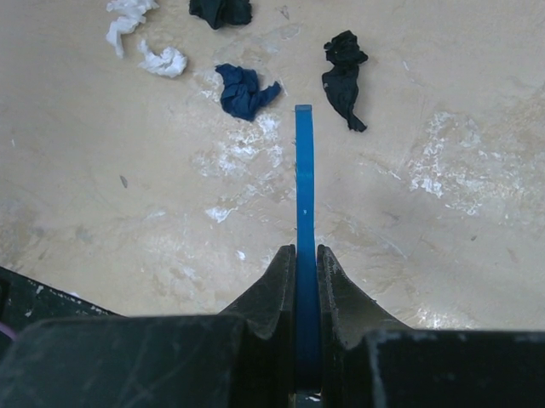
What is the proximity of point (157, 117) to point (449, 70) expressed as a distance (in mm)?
285

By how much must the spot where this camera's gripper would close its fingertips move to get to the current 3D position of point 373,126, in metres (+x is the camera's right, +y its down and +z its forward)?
(0.079, -0.100, 0.185)

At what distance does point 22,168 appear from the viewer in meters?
0.44

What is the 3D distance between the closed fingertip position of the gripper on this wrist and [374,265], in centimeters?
20.7

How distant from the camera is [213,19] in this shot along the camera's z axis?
35.4 cm

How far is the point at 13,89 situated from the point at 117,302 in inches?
10.42

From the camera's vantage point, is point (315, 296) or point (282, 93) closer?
point (315, 296)

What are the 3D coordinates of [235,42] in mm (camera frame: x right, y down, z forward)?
(-35, -158, 367)

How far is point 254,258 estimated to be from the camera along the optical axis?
0.37 meters

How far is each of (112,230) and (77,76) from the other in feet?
0.56

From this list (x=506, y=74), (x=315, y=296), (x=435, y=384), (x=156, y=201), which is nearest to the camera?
(x=435, y=384)

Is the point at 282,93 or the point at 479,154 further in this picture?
the point at 282,93

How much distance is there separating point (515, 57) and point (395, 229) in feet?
0.59

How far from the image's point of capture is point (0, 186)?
1.484 ft

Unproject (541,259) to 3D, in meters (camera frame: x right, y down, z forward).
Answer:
(0.232, 0.048, 0.295)

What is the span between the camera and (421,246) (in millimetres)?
323

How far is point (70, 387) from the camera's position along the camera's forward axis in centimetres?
3.3

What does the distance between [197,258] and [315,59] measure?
0.747 ft

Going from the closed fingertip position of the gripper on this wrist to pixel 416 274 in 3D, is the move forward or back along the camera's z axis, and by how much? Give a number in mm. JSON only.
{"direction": "forward", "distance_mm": 178}

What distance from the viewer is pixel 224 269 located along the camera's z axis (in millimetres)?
378

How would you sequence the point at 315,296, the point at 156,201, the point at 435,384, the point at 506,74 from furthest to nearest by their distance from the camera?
the point at 156,201, the point at 506,74, the point at 315,296, the point at 435,384

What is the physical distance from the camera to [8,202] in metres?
0.45

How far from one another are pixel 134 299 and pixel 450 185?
0.34 m

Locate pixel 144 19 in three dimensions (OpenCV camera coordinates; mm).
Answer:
(-129, -188, 392)

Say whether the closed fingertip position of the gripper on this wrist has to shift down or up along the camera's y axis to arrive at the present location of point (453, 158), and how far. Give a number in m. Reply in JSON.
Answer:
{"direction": "up", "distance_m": 0.069}

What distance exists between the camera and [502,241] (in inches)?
11.93
